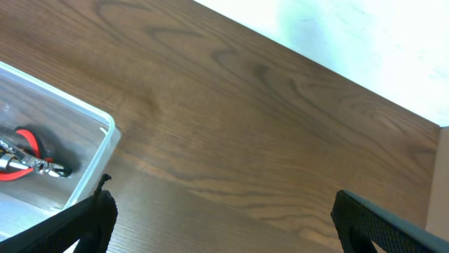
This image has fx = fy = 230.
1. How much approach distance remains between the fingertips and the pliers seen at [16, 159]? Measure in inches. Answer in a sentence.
The forward offset of the pliers seen at [16, 159] from the gripper's fingertips along the gripper's axis is 8.4 inches.
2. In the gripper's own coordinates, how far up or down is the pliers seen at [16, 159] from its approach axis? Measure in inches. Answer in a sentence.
In the gripper's frame, the vertical correction needed to align with the pliers seen at [16, 159] is 4.5 inches down.
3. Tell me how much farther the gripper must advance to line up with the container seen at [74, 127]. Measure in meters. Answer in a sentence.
Only counting the approach direction, the container seen at [74, 127] is forward of the fingertip plane by 0.274 meters.
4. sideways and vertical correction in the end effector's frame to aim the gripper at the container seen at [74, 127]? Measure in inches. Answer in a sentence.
To center the container seen at [74, 127] on the tool axis, the gripper moves 10.0 inches left and 3.6 inches down.
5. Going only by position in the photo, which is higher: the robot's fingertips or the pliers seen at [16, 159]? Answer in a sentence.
In the photo, the pliers seen at [16, 159] appears higher than the robot's fingertips.
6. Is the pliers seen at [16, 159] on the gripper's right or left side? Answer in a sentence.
The lateral correction needed for the pliers seen at [16, 159] is to the left.
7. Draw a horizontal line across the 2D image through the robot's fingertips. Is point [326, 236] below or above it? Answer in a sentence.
In the 2D image, point [326, 236] is below the robot's fingertips.
